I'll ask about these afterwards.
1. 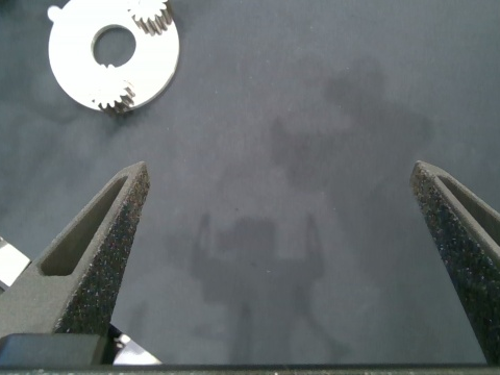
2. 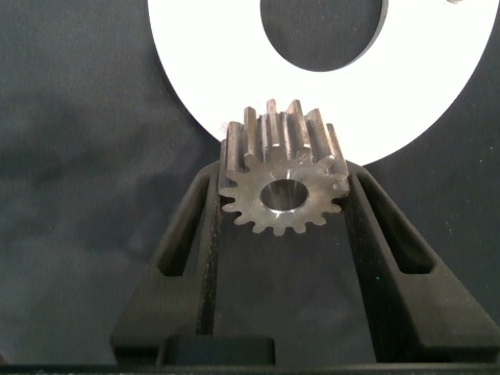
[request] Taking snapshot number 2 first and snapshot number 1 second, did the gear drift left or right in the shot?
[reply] left
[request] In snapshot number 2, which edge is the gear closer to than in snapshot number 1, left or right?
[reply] right
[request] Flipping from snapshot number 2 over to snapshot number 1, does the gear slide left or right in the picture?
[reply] left
